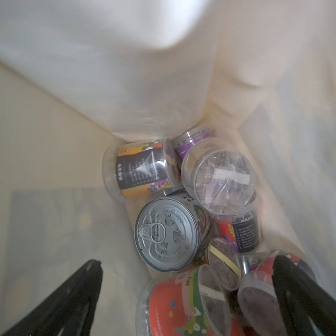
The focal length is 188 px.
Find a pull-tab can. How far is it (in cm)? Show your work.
Location: (166, 233)
Endpoints: (142, 259), (196, 205)
Span in the image = sqrt((196 - 142)**2 + (259 - 205)**2) = 76 px
Real span ~ 8.2 cm
Distance from the camera = focal length * real span / span in the image = 188 * 8.2 / 76 = 20.3 cm
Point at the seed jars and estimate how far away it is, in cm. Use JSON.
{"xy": [218, 174], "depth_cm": 19.5}
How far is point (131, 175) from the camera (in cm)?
21.0
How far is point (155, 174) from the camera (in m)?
0.209
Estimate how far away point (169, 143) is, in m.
0.226
